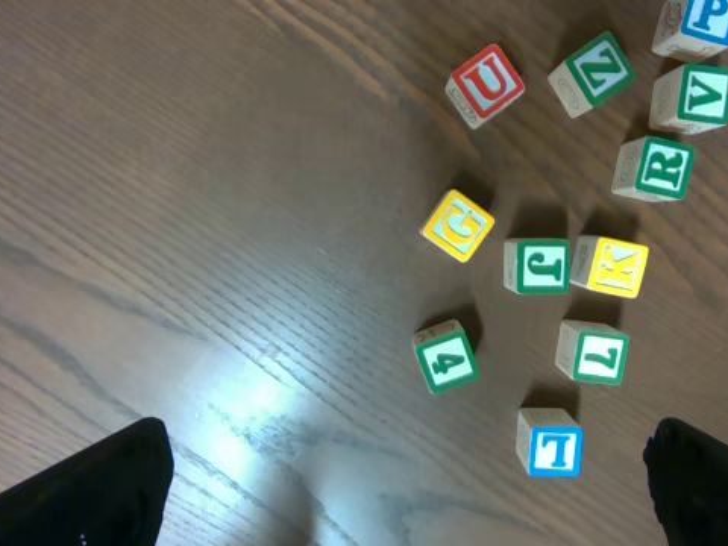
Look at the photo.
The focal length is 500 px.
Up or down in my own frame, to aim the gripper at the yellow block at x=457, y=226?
down
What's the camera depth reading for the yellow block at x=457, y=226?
roughly 268 mm
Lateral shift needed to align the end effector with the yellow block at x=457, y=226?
right 28 mm
